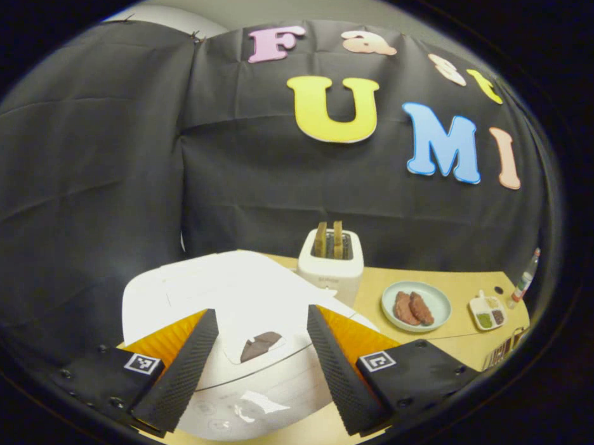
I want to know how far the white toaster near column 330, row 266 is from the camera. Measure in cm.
around 39.3 centimetres
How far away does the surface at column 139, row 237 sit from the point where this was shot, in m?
around 0.668 metres
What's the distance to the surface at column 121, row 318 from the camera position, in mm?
around 547 millimetres
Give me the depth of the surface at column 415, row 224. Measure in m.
around 0.671 metres
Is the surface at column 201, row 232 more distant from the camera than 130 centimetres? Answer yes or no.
no
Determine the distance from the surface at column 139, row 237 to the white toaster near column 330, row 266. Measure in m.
around 0.778 metres
